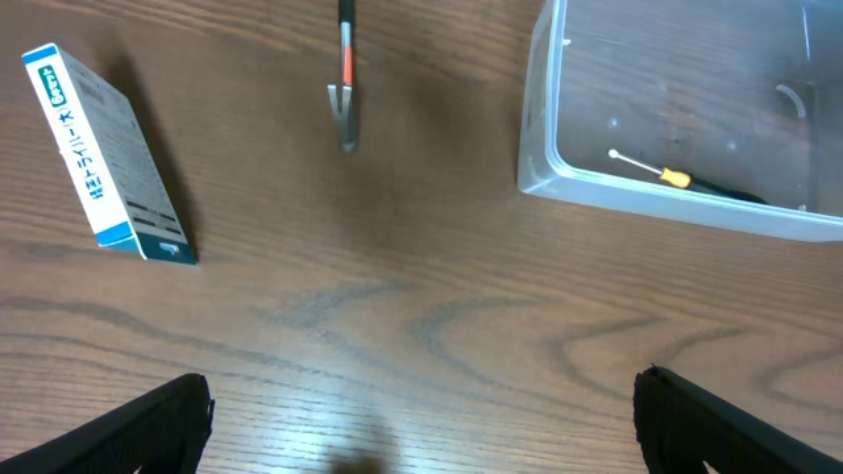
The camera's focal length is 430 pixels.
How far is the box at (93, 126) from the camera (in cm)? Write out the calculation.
Physical span: about 14.7 cm
Endpoints: (61, 50), (150, 259)
Span in the image = sqrt((150 - 61)^2 + (259 - 50)^2) = 227 px
Depth = focal length * physical span / span in the image = 430 * 14.7 / 227 = 27.8 cm
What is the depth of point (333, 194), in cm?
34.5
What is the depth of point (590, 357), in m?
0.35
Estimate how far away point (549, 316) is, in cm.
35.3
